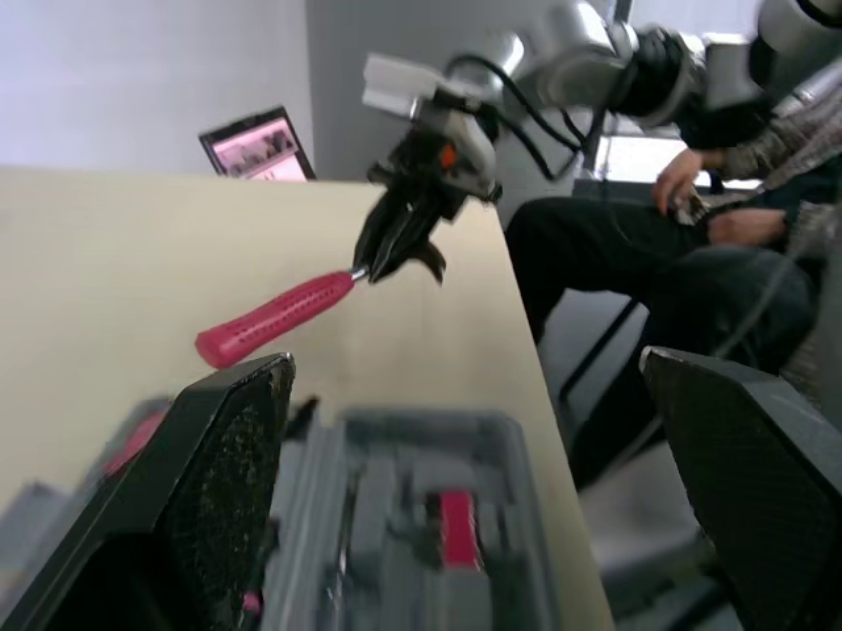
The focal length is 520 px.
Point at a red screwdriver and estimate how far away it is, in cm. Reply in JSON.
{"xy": [224, 345], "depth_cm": 24.5}
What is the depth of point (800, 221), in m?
0.913
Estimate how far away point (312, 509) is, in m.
0.264
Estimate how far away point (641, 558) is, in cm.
40.1
